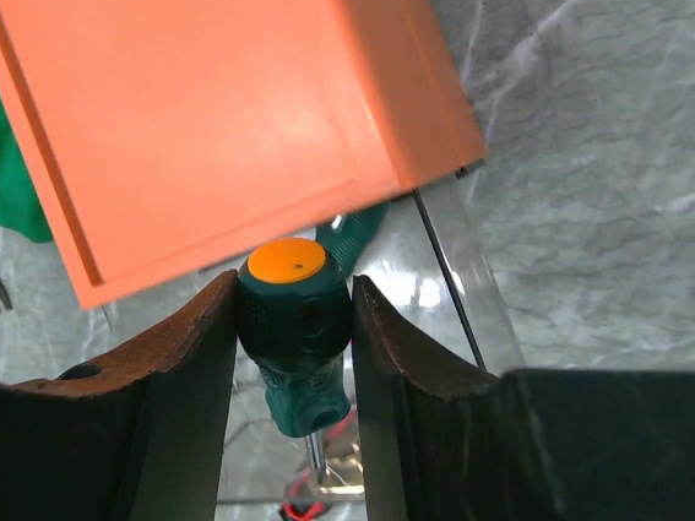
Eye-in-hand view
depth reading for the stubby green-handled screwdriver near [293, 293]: 4.9 in
